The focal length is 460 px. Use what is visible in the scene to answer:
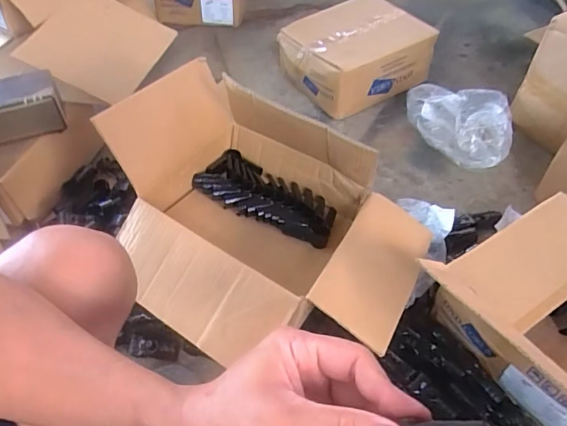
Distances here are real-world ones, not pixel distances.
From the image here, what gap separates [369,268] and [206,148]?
379 mm

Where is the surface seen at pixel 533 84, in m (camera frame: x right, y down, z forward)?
(0.580, -0.298, 1.095)

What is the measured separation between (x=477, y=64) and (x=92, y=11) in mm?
1093

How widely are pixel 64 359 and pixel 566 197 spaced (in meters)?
0.89

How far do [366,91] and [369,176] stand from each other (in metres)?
0.45

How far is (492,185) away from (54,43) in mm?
1076

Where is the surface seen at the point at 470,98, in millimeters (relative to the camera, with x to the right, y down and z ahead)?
(426, -263, 1071)

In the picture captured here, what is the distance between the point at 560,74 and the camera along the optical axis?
103.7 cm

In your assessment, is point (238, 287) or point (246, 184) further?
point (246, 184)

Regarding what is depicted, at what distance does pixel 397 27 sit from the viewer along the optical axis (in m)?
1.23

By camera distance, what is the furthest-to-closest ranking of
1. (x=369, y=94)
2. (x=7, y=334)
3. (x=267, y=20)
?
1. (x=267, y=20)
2. (x=369, y=94)
3. (x=7, y=334)

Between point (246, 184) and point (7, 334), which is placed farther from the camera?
point (246, 184)

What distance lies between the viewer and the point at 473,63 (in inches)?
54.85

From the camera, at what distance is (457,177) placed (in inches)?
41.71

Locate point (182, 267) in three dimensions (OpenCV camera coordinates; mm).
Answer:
(-151, 81, 676)

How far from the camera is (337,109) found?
3.812ft

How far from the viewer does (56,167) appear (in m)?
0.95

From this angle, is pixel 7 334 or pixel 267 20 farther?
pixel 267 20

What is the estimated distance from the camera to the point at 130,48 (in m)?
1.09

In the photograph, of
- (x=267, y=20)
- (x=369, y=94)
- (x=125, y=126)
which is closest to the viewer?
(x=125, y=126)

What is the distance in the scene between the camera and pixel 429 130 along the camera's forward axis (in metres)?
1.07

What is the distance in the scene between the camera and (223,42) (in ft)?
4.80

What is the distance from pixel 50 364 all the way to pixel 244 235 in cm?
55.5
